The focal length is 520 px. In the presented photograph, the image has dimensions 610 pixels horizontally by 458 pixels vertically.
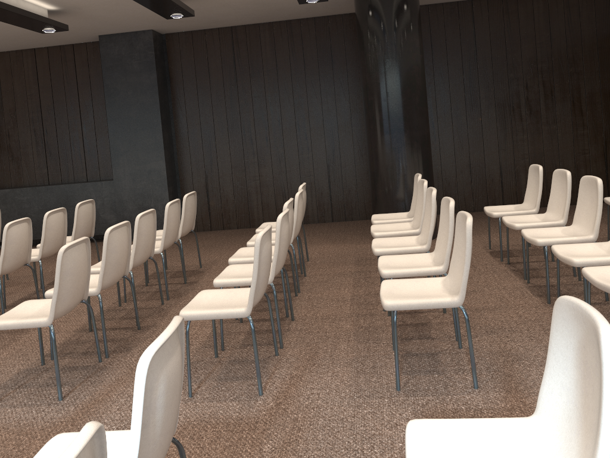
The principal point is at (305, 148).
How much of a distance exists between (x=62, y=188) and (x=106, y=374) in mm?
5393

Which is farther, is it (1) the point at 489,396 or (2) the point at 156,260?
(2) the point at 156,260

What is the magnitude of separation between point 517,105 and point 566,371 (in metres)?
6.72

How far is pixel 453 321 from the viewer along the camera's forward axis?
147 inches

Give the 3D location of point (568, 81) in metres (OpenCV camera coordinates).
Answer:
(3.86, -0.97, 7.64)

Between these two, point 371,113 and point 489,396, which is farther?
point 371,113

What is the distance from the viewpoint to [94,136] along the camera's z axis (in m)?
8.37

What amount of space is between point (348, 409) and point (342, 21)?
6.17 m

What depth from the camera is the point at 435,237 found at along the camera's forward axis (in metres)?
6.37

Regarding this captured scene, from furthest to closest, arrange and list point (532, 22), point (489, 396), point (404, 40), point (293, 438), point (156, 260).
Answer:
1. point (532, 22)
2. point (156, 260)
3. point (404, 40)
4. point (489, 396)
5. point (293, 438)

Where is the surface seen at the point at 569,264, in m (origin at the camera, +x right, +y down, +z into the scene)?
(1.73, 0.76, 3.41)

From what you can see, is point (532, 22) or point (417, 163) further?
point (532, 22)

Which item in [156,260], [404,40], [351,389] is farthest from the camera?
[156,260]

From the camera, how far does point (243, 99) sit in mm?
8112

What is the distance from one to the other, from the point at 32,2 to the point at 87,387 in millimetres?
4425

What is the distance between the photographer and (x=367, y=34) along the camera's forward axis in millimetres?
6263

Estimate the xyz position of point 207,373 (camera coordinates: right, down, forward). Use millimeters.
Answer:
(-608, 1405, 3258)

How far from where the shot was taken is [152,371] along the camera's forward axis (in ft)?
4.81

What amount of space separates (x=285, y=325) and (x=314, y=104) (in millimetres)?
4537

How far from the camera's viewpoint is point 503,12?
7.69 meters

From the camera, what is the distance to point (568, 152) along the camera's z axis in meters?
7.68

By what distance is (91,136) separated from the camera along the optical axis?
8.37 m

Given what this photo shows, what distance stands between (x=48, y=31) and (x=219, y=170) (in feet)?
10.3
